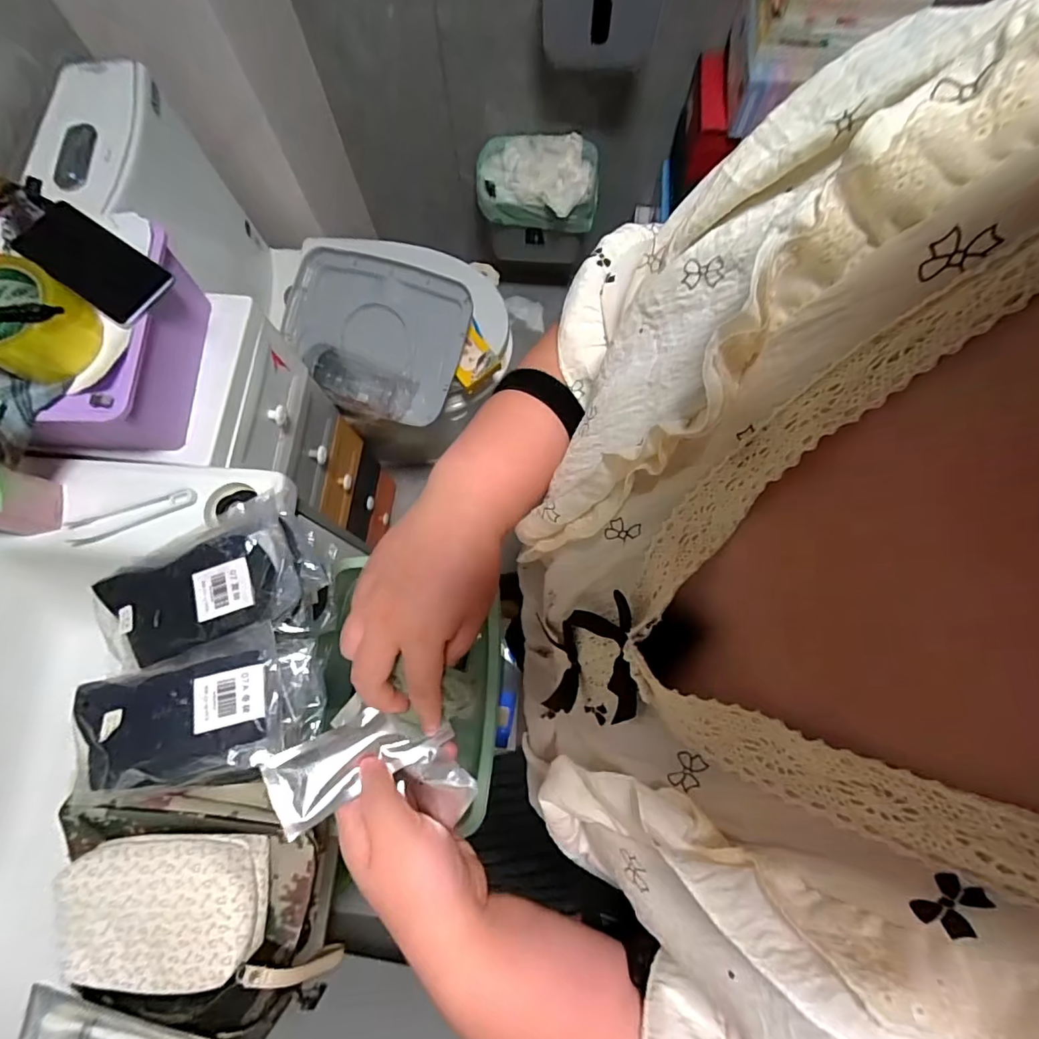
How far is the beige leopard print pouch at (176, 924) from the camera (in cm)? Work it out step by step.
Endpoints: (58, 914), (267, 914)
Actual size ≈ 19.0 cm
Apparent size = 267 - 58 = 209 px
Focal length ≈ 510 px
Distance from the camera = focal length * actual size / apparent size = 510 * 19.0 / 209 = 46.4 cm
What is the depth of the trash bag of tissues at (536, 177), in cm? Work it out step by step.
Endpoints: (475, 183), (598, 183)
Actual size ≈ 28.3 cm
Apparent size = 598 - 475 = 123 px
Distance from the camera = focal length * actual size / apparent size = 510 * 28.3 / 123 = 117.3 cm
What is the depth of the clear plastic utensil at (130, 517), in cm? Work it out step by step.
Endpoints: (65, 538), (197, 499)
Actual size ≈ 16.0 cm
Apparent size = sqrt((197 - 65)^2 + (538 - 499)^2) = 138 px
Distance from the camera = focal length * actual size / apparent size = 510 * 16.0 / 138 = 59.1 cm
